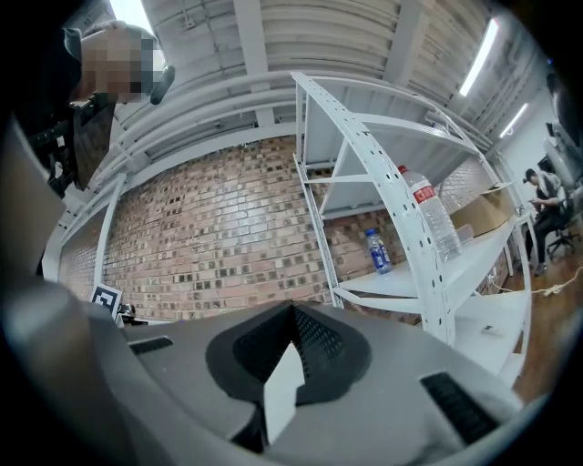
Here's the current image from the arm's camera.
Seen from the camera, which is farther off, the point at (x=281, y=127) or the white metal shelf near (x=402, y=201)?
the point at (x=281, y=127)
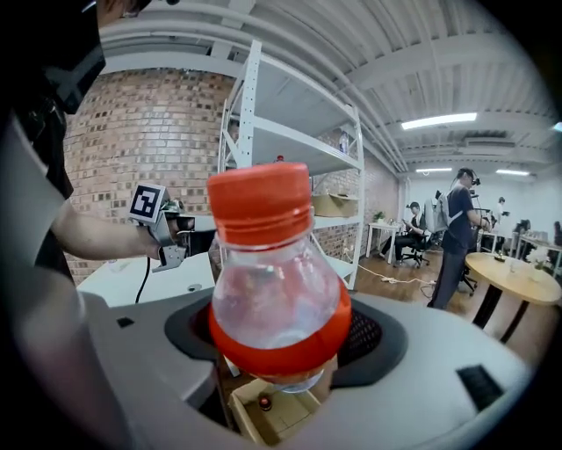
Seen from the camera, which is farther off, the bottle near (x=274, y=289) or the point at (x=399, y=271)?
the point at (x=399, y=271)
